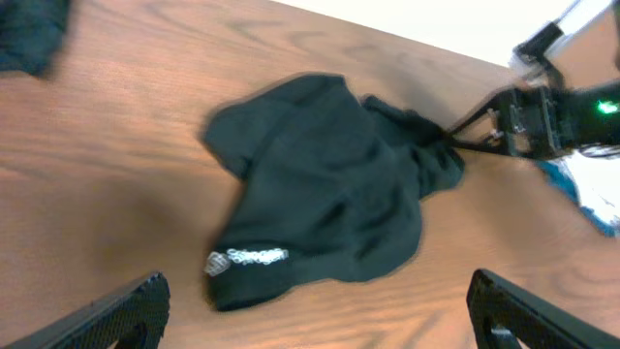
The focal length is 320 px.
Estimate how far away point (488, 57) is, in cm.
84.1
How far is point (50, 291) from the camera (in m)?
0.217
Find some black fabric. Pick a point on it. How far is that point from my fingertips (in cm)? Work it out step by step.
Where the fingertips would meet: at (309, 286), depth ≈ 9.5 cm
Black fabric: at (339, 161), depth ≈ 32.3 cm
Ahead = object depth - fingertip depth = 32.3 - 9.5 = 22.8 cm
Right of the fingertips ≈ 2.9 cm
Down from the fingertips ≈ -4.7 cm
Distance = √(ahead² + right² + down²) = √(22.8² + 2.9² + (-4.7)²) = 23.5 cm
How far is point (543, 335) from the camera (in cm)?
6.6
